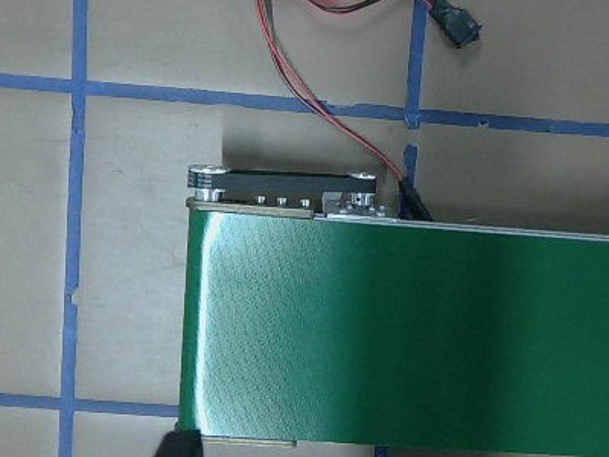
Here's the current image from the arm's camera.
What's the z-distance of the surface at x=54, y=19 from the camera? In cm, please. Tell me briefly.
The camera is 50.4 cm from the surface at x=54, y=19.
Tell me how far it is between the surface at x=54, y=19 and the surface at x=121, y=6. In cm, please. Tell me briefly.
About 4.8 cm apart.
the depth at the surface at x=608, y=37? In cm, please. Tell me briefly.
Around 49.2 cm.
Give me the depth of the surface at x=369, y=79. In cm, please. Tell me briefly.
I'd say 50.3 cm.
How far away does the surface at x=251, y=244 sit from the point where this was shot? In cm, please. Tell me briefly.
It's roughly 45.2 cm from the lens.
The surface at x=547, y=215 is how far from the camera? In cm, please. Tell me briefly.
It's about 51.8 cm away.
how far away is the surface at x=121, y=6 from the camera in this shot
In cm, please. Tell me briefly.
Somewhere near 50.0 cm.
